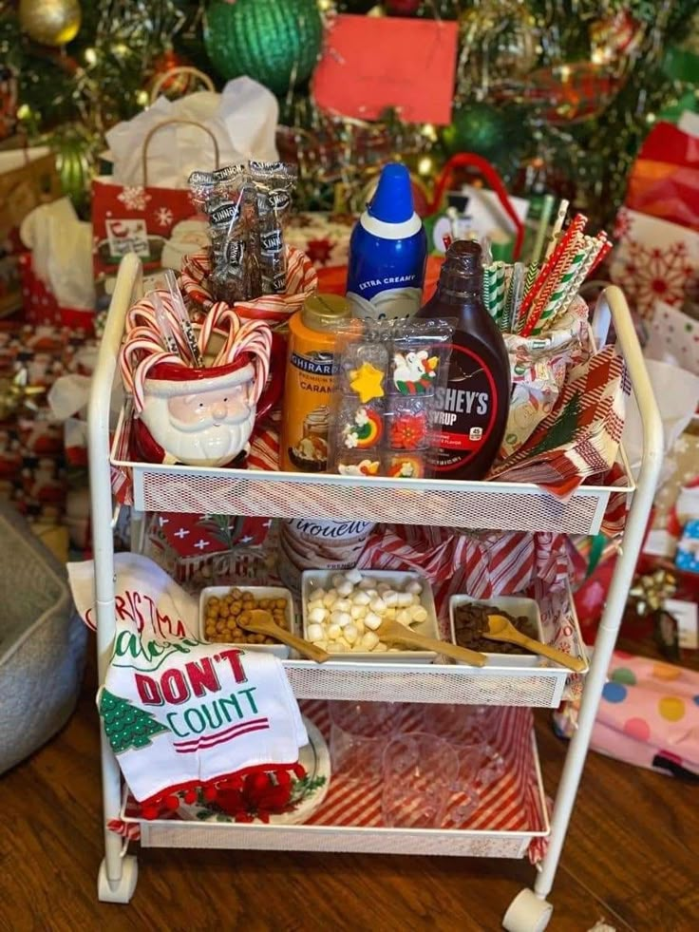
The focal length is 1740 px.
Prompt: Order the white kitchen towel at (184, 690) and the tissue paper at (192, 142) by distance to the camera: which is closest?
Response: the white kitchen towel

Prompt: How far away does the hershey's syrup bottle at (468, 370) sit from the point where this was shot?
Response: about 1.55 m

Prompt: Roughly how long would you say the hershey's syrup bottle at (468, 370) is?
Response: about 0.21 m

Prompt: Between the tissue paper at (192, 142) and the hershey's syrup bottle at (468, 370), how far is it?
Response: about 0.68 m

